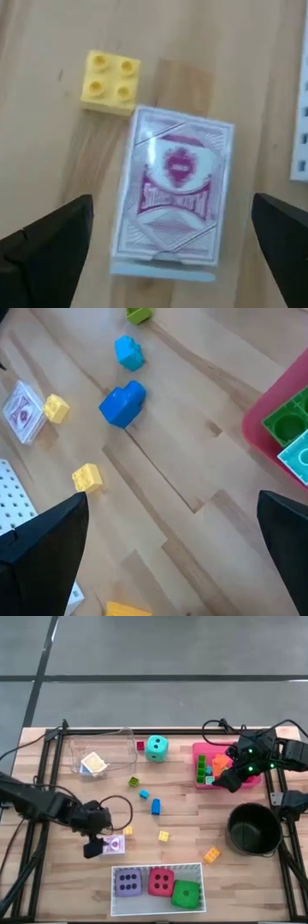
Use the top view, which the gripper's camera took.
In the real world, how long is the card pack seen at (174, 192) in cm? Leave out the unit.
9.9

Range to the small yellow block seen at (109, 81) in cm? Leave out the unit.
16.3

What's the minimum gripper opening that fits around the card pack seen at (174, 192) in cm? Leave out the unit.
6.6

